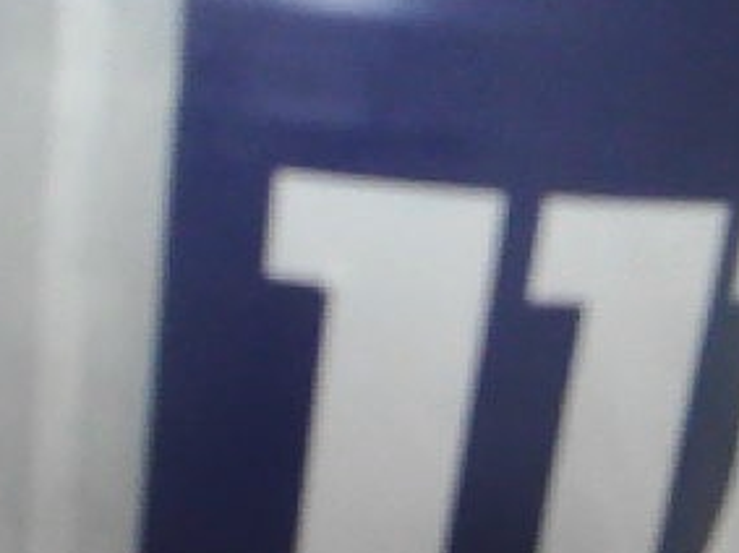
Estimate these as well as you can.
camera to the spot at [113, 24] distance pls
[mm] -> 60
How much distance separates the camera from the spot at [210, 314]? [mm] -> 61
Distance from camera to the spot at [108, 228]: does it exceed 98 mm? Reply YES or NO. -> NO.
